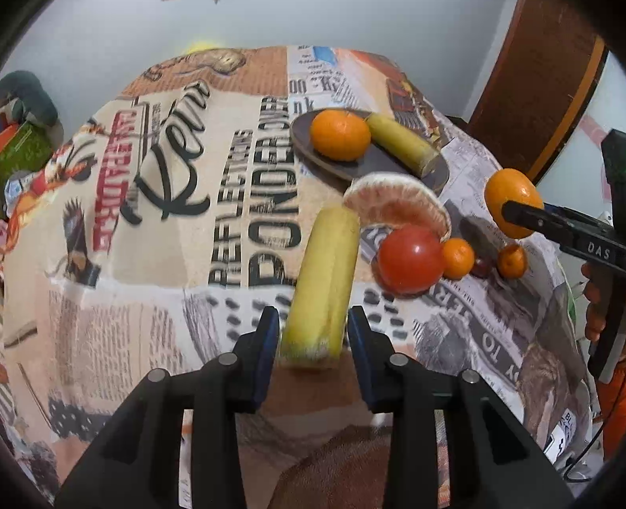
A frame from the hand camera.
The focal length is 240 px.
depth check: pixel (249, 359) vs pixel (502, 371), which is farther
pixel (502, 371)
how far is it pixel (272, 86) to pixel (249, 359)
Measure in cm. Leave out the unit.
43.1
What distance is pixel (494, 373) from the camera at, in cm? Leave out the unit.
13.4
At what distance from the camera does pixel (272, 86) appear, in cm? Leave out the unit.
35.0
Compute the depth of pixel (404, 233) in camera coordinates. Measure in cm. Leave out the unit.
15.4
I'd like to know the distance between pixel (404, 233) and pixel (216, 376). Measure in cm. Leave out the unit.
13.7
